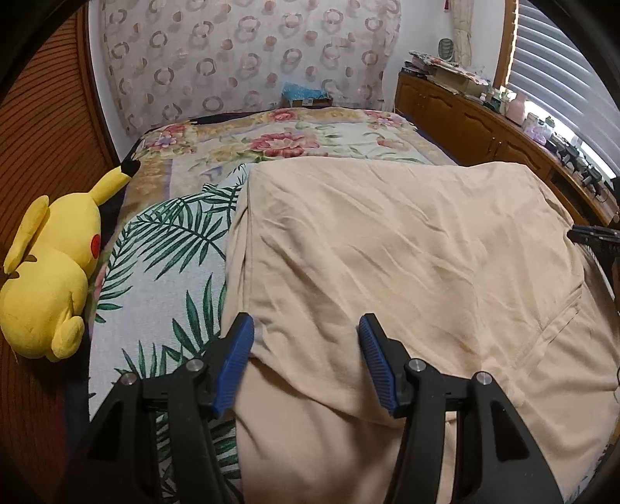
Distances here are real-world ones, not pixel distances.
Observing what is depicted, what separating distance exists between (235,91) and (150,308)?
72.32 inches

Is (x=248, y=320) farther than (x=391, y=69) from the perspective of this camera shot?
No

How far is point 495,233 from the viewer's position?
0.171 m

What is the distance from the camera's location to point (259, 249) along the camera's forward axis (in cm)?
14.4

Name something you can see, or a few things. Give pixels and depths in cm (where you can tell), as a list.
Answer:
- bed (294,135): 89.1 cm
- beige garment (407,252): 15.0 cm
- yellow plush toy (50,278)
- palm-leaf blanket (166,248): 16.1 cm

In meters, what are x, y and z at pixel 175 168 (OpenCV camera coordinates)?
(-0.472, -0.318, 0.714)

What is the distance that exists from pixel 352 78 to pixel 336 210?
6.431 feet

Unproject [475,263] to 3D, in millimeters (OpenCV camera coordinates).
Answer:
(125, 5, 147)

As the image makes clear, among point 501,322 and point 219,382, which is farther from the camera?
point 501,322

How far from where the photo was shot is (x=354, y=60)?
54.01 inches

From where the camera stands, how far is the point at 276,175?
0.610 ft

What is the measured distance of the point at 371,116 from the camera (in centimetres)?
109.7

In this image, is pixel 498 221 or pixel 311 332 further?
pixel 498 221

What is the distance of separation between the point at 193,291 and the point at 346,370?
0.341ft

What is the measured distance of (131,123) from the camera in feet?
4.081

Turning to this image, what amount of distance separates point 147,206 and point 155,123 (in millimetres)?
1395

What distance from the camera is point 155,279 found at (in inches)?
5.65

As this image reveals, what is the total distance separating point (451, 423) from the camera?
0.079 metres
